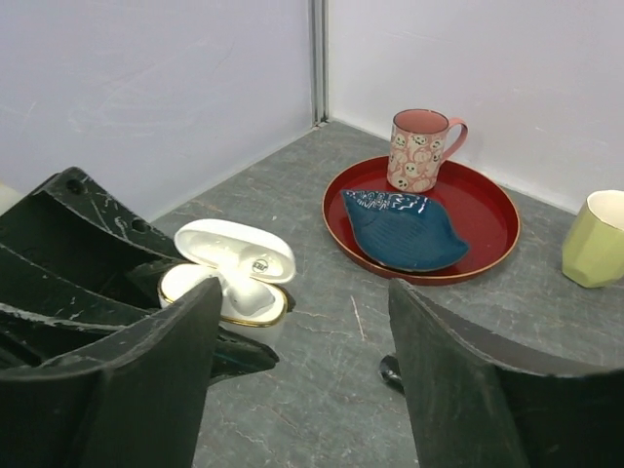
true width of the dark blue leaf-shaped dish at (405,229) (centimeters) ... 15.0
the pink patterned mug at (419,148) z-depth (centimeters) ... 59.3
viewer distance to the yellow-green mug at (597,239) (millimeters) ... 449
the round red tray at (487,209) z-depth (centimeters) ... 62.8
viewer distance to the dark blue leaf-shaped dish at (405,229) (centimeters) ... 57.0
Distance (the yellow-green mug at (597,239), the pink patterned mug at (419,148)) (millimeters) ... 264
